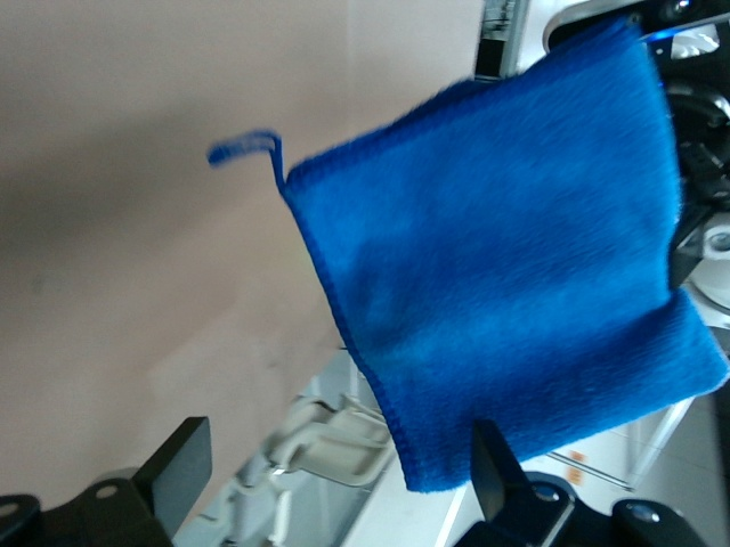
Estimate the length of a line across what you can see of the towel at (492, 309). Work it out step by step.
Real size ≈ 14.5 cm
Edge pixels: (428, 101), (537, 454)
Size in pixels = √((537 − 428)² + (454 − 101)²) = 369 px
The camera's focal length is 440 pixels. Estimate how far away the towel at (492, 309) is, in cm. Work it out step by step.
Depth = focal length × real size / size in pixels = 440 × 14.5 / 369 = 17.3 cm
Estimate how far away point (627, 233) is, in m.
0.166
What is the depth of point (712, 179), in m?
0.257
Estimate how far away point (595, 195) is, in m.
0.166
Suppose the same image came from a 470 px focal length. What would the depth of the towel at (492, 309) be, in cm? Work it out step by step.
Depth = focal length × real size / size in pixels = 470 × 14.5 / 369 = 18.5 cm
